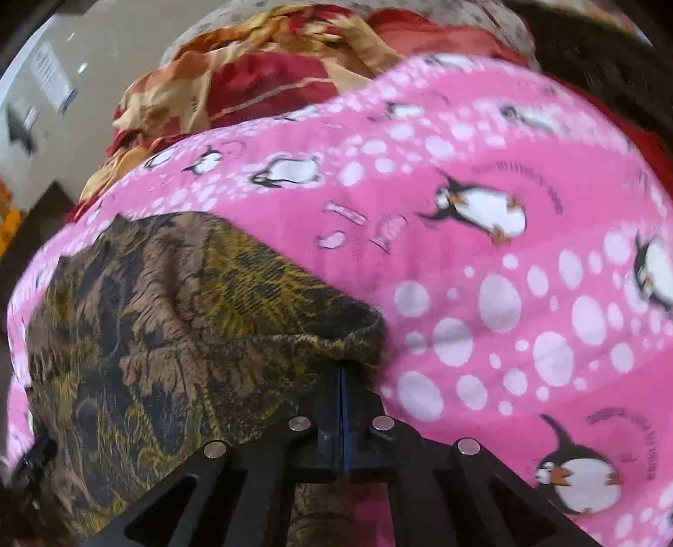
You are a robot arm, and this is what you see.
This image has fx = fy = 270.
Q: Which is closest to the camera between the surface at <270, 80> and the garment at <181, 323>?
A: garment at <181, 323>
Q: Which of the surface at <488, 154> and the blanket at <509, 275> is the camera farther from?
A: surface at <488, 154>
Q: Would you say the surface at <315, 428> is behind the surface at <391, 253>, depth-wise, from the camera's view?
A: No.
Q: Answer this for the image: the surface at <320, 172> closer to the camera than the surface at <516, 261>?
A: No.
